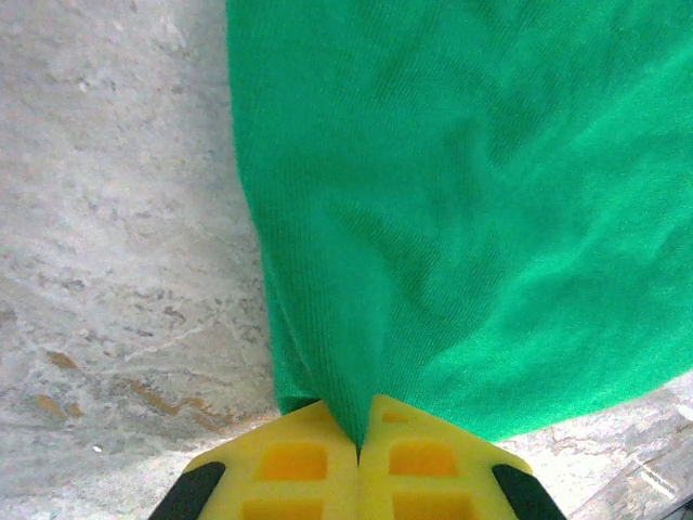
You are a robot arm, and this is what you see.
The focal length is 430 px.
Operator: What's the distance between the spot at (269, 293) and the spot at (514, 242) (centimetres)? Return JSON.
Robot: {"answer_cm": 6.1}
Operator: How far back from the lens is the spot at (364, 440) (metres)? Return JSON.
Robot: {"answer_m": 0.070}
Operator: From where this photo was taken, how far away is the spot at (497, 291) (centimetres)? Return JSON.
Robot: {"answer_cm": 10.7}
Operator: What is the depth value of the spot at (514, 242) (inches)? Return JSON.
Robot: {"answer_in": 4.1}
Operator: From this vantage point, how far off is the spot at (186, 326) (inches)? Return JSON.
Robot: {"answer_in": 3.2}
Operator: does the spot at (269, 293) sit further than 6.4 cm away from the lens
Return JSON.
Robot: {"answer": true}
